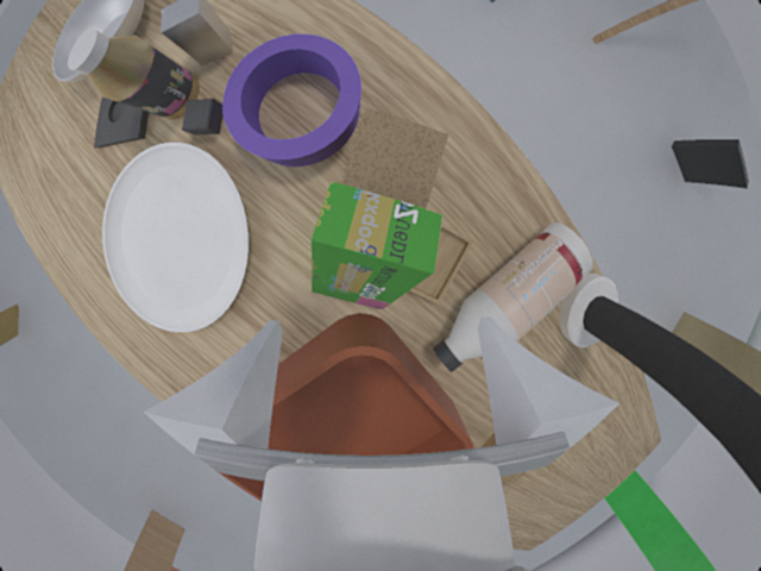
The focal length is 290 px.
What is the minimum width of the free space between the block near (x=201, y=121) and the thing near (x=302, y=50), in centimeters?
2.1 cm

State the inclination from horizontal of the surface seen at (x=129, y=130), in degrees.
0°

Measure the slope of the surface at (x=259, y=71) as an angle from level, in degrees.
89°

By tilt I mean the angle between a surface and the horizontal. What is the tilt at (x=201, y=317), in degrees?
37°

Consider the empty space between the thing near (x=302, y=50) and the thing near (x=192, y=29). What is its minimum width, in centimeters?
4.9 cm

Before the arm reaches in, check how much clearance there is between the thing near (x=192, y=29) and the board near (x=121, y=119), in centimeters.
6.0 cm

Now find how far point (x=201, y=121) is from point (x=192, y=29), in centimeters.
8.5 cm

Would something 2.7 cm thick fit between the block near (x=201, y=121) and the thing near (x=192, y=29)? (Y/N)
Y

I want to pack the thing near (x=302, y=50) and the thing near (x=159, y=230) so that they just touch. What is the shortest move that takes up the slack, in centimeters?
2.9 cm

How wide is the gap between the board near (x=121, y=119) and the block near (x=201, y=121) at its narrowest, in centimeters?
6.7 cm

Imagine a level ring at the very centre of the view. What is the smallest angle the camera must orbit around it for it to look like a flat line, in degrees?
73°

